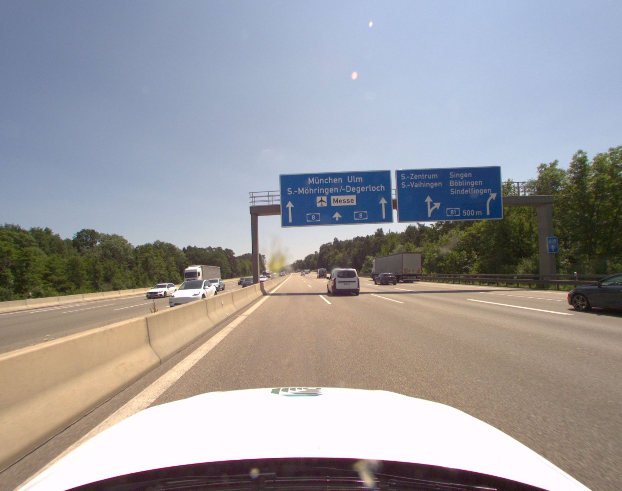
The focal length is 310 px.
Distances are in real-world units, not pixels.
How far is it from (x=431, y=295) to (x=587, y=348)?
13217 mm

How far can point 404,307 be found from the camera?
13.0 m

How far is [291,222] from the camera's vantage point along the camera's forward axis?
81.4 ft

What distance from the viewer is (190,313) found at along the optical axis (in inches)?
281

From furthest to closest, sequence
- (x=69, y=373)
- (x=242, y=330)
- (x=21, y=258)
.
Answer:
(x=21, y=258), (x=242, y=330), (x=69, y=373)

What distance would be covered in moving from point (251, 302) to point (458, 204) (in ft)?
62.1

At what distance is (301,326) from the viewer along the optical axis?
859 cm

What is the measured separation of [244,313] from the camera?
11289 mm

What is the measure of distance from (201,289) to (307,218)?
10.2 meters

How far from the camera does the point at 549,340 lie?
6737 mm

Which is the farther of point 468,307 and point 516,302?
point 516,302

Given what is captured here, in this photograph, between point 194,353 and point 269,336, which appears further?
point 269,336

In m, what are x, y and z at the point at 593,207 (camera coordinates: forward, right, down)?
(30.66, 26.03, -3.32)

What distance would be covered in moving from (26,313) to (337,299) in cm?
2205

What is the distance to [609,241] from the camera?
3034 cm

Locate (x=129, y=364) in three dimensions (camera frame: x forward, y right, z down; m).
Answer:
(4.11, -2.60, 1.67)

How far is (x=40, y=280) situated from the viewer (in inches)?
2335

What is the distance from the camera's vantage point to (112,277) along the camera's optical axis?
70.7 metres

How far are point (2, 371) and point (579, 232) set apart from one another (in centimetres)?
3995

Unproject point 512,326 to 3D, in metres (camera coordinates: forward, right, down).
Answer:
(8.36, 5.31, 2.13)

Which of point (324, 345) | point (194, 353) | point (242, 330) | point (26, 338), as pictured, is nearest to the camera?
point (194, 353)

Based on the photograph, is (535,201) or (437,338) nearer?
(437,338)

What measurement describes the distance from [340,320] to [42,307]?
29.4 m
